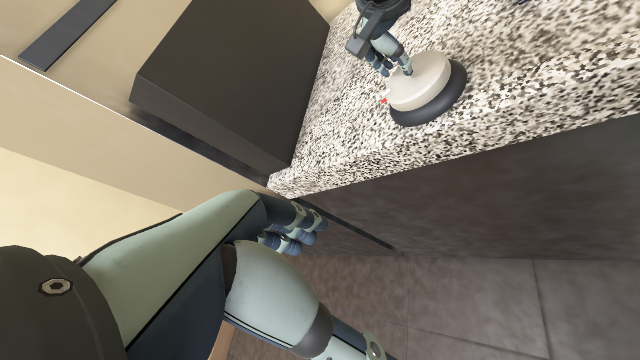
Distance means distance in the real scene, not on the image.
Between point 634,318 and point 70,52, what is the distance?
1.56 m

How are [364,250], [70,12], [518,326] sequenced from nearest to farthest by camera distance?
[70,12] → [518,326] → [364,250]

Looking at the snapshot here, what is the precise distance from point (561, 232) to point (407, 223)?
0.39m

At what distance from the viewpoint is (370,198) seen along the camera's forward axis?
687 millimetres

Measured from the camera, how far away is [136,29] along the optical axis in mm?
606

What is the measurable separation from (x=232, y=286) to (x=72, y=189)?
7.052 feet

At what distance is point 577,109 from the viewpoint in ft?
0.98

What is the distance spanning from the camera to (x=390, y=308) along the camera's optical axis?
118.0 centimetres

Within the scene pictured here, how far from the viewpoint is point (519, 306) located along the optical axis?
0.86 metres

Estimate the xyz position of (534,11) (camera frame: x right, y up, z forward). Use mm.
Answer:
(304, 238, 343)

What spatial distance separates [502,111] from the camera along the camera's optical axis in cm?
32.2

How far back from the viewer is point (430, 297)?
1075 millimetres

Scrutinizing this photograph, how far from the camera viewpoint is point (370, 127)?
0.49 meters

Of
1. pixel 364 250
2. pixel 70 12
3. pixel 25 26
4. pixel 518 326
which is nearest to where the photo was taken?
pixel 25 26

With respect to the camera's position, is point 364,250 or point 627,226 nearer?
point 627,226

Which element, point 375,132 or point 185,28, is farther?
point 185,28

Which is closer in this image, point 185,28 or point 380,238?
point 185,28

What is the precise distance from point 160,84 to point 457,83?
54.4 cm

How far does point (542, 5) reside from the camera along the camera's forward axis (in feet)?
1.11

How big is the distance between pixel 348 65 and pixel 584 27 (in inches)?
19.23

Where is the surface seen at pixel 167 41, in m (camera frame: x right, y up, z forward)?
(-0.323, 0.294, 0.514)

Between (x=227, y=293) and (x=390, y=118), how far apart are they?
0.45m

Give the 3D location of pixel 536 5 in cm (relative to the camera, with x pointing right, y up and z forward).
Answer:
(30.8, 24.8, 34.5)
